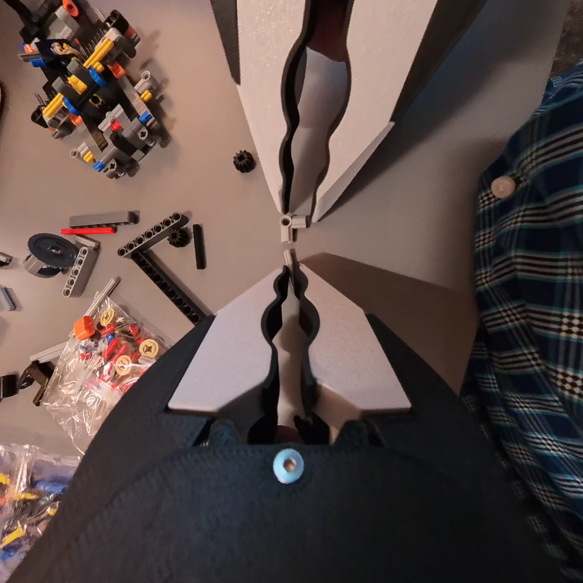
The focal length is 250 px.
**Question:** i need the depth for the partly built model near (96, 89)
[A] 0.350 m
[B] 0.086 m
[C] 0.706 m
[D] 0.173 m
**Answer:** D

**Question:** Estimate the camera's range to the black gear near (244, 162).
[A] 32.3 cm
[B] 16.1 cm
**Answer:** B

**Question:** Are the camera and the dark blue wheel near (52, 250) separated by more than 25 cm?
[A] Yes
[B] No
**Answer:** B

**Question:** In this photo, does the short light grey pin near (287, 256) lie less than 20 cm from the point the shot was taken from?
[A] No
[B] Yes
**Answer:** B

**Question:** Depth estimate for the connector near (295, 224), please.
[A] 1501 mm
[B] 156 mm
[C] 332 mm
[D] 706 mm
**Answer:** B

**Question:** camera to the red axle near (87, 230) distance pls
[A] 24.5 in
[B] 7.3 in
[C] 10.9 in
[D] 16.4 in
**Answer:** B

